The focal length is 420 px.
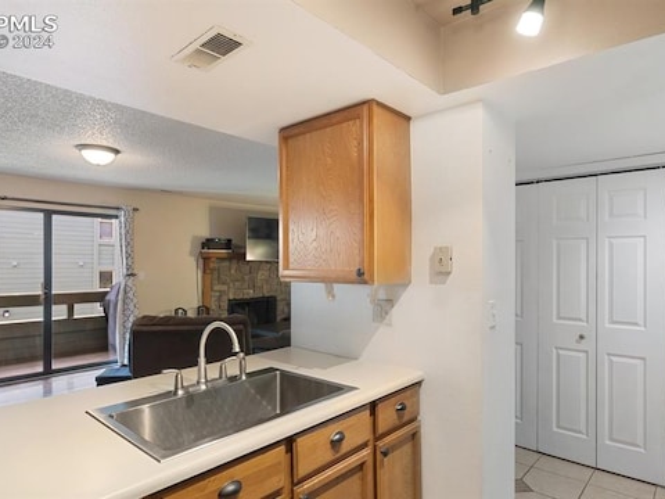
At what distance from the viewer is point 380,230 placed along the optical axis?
1.77 meters

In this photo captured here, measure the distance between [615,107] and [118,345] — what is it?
5.60 m

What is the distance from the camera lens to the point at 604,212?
109 inches

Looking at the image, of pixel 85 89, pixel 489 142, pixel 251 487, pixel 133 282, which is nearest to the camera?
pixel 251 487

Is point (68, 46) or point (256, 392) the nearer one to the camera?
point (68, 46)

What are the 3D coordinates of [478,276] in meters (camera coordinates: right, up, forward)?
(0.61, -0.11, 1.77)

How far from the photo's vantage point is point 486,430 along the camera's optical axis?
5.84 feet

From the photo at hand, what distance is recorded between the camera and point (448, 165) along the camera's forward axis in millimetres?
1860

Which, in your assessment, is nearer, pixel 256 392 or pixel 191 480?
pixel 191 480

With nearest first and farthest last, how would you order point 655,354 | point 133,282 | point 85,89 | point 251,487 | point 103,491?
point 103,491
point 251,487
point 85,89
point 655,354
point 133,282

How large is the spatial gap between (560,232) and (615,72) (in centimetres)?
168

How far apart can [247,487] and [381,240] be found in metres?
1.03

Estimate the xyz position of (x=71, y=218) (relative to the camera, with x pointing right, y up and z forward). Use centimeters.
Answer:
(-331, 40, 526)

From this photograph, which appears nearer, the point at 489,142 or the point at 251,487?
the point at 251,487

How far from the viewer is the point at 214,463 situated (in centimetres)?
110

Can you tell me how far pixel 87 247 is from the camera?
5526mm

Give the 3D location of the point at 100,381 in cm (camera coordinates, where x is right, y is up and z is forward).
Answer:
(-199, -113, 357)

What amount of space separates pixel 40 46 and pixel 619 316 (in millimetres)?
3279

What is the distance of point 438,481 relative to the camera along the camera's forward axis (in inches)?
73.5

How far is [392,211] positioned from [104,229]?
16.8ft

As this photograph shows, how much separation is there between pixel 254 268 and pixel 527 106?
5.49 metres

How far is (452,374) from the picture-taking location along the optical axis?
1826mm

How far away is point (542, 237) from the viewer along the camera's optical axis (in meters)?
3.02
